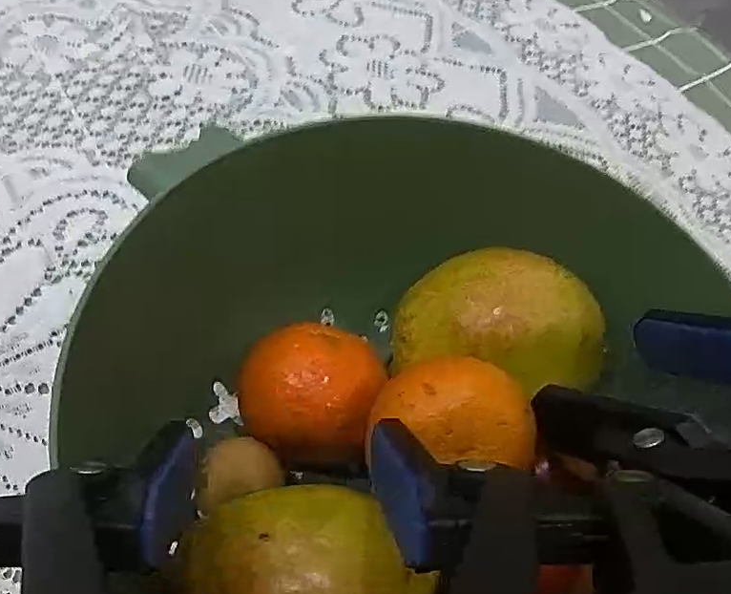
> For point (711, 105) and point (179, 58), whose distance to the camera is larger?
point (711, 105)
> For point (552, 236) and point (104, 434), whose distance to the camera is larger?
point (552, 236)
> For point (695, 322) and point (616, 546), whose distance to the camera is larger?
point (695, 322)
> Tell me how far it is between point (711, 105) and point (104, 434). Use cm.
42.8cm
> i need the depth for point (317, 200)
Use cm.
22.0cm
